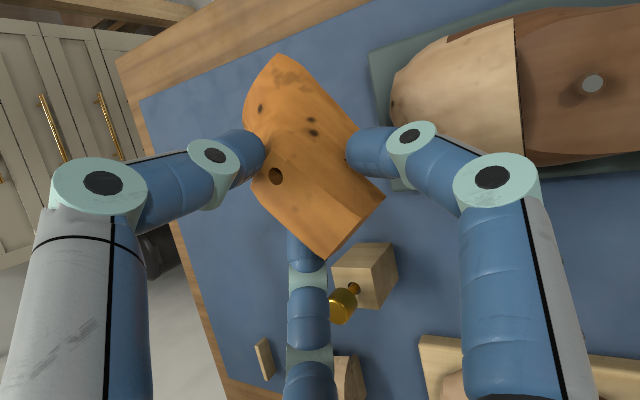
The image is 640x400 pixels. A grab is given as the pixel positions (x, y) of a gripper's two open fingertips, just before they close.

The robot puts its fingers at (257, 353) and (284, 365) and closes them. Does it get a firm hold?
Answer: Yes

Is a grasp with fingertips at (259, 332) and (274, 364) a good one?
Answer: No

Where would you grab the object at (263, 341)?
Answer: [[253, 354], [286, 362]]

